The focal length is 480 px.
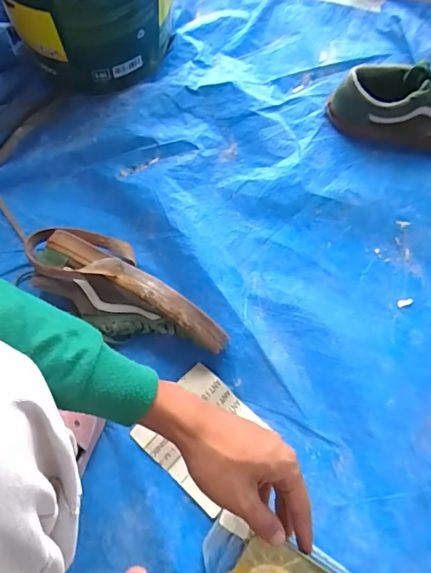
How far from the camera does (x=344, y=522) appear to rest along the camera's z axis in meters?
0.64

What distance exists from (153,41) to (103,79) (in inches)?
4.05

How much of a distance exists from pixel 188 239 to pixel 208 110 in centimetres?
24.2

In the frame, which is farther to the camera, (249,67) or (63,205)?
(249,67)

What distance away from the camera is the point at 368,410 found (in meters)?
0.67

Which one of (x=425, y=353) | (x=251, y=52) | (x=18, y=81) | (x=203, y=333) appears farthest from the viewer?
(x=251, y=52)

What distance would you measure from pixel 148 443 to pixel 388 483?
1.012 feet

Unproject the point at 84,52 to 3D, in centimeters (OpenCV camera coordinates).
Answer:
(-20.5, -36.4, 71.0)

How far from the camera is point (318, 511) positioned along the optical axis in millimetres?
643

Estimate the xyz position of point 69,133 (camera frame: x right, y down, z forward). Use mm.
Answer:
(-243, -254, 759)

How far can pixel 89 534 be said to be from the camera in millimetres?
603

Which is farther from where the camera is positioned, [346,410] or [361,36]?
[361,36]

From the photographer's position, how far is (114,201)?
0.73 metres

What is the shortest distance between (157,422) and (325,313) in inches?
16.20

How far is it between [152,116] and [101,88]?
112 mm

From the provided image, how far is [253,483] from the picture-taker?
37.1cm

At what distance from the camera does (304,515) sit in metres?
0.40

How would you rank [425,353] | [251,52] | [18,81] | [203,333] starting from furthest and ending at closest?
[251,52] > [18,81] > [425,353] > [203,333]

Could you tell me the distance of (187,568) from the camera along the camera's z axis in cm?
59.1

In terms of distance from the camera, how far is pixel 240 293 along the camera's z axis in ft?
2.33

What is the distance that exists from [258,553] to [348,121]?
63.8 centimetres

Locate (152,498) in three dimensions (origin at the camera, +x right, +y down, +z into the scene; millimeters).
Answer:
(-84, 272, 619)

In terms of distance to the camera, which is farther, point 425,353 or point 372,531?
point 425,353
